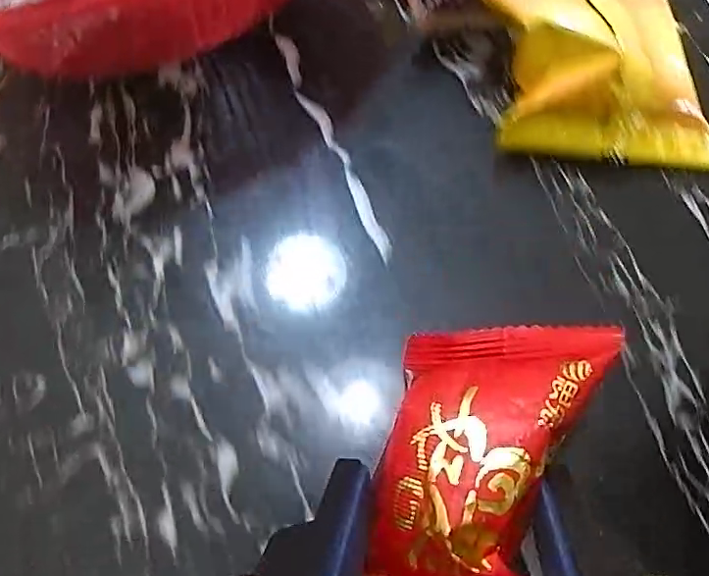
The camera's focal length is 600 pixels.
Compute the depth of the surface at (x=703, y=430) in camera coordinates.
0.136 m
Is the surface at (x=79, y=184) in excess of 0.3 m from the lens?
No
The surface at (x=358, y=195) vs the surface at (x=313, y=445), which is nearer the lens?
The surface at (x=313, y=445)
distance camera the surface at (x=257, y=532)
0.132 m
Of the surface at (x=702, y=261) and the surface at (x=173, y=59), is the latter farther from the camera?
Yes
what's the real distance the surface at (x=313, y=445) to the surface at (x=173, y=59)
0.128 m
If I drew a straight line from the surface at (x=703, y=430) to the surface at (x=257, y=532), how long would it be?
0.116 m
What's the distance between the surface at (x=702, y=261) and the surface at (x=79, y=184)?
0.192 m
